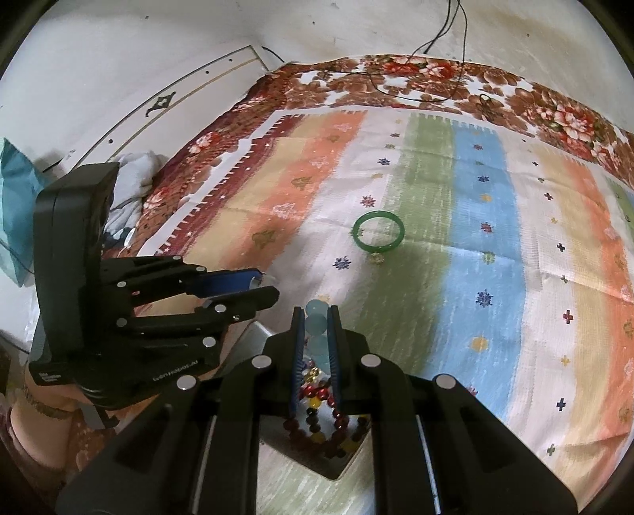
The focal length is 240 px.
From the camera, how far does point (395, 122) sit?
50.1cm

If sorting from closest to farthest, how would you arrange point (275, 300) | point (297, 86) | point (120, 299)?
point (120, 299), point (275, 300), point (297, 86)

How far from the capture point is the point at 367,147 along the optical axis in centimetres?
46.3

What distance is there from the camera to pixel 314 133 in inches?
21.35

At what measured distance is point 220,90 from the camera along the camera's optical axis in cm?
79.8

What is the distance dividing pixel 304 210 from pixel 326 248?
3.51 inches

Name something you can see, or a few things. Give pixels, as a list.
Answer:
- bangle (379,232)
- pale blue bead bracelet (317,317)

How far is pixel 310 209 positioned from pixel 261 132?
0.385m

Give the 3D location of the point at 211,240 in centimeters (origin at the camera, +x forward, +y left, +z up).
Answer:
(40.3, 18.7, 2.9)

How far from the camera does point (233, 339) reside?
0.218 metres

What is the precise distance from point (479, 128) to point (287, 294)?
581 mm

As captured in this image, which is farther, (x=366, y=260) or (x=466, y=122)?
(x=466, y=122)

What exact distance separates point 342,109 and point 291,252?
0.496 metres

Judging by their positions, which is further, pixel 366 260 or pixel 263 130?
pixel 263 130

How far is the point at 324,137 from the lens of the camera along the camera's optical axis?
51.9cm

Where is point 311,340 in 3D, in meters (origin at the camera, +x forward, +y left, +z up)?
(0.120, 0.003, -0.043)

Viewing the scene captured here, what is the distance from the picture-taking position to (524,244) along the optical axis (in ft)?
0.851

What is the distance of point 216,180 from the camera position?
0.523 metres
